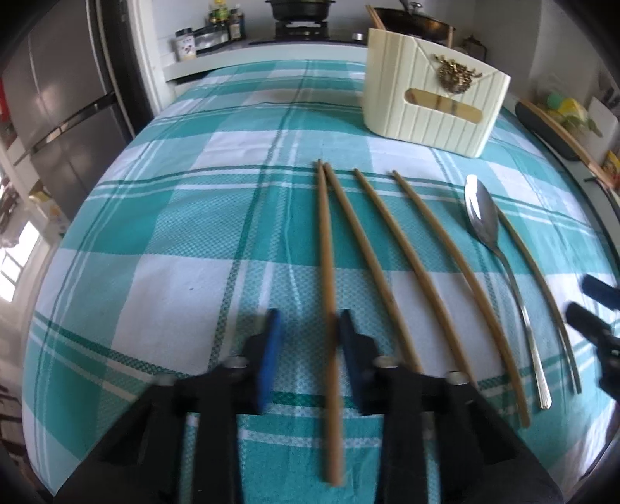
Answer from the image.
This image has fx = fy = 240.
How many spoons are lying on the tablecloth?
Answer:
Just one
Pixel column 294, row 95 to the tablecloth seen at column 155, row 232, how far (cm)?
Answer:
28.9
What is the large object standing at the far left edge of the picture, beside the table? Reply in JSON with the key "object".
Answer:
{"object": "refrigerator"}
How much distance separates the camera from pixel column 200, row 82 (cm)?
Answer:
41.0
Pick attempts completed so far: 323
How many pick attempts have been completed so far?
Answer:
So far, 323 pick attempts have been completed.
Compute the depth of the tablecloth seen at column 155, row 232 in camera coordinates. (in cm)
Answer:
15.8
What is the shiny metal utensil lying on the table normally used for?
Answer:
Eating or stirring food
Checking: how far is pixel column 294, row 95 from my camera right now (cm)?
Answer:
30.6
